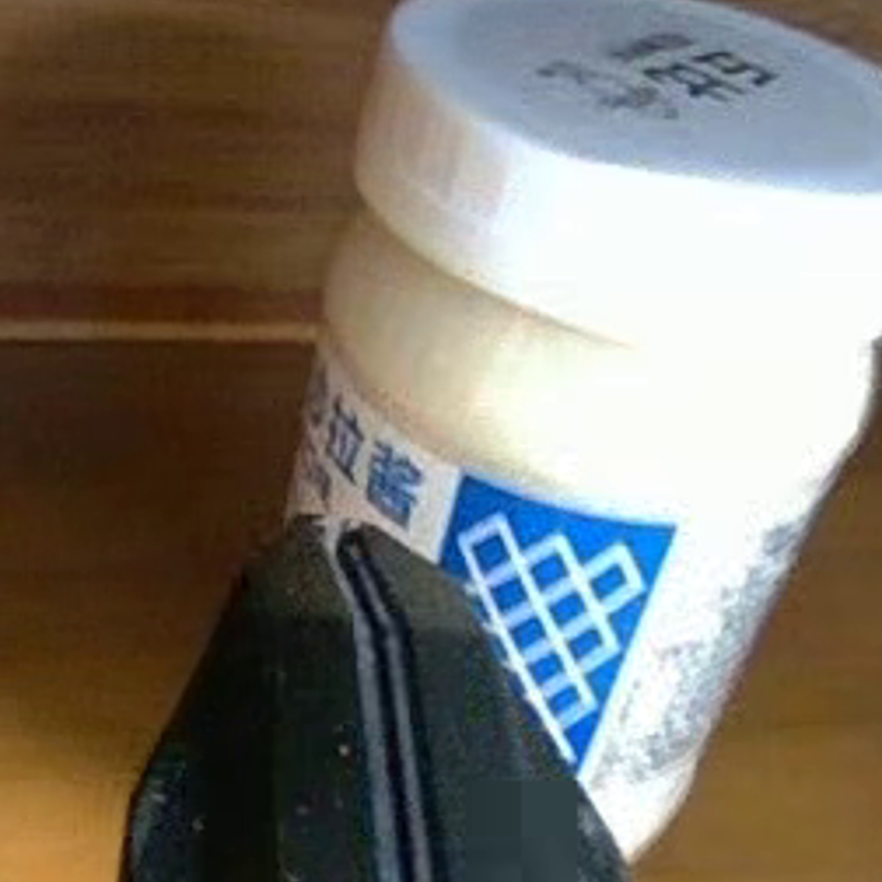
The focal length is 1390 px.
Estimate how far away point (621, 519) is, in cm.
13.6
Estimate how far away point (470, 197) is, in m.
0.128
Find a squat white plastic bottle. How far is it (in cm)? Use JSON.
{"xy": [642, 236], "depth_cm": 12.3}
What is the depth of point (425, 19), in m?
0.146
